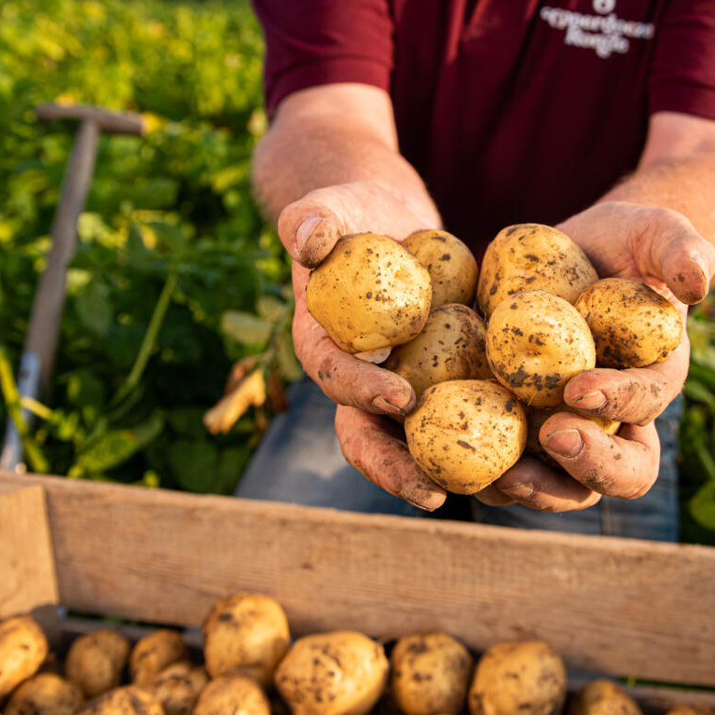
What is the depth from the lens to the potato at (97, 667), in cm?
62.1
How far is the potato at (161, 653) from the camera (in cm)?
62.7
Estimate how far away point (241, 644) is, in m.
0.603
